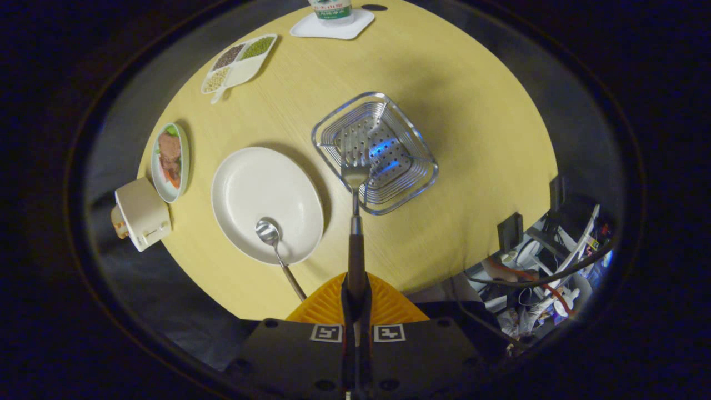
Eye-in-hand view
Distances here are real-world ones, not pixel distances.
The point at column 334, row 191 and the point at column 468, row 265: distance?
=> 11.1 inches
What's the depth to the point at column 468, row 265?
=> 11.0 inches
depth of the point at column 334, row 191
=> 9.7 inches
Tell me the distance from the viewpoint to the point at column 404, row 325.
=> 2.5 inches
